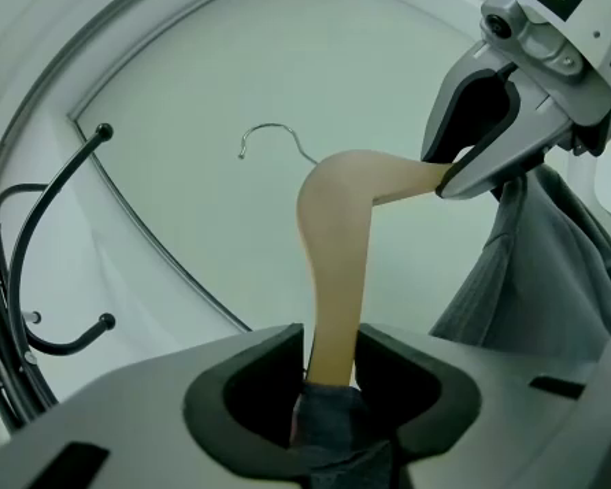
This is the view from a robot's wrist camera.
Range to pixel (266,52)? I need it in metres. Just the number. 0.550
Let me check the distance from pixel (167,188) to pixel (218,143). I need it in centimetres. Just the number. 20.3
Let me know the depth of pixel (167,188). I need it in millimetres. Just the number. 554
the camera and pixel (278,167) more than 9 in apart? Yes
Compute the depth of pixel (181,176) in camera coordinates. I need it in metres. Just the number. 0.555
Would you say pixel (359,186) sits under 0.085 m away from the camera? No
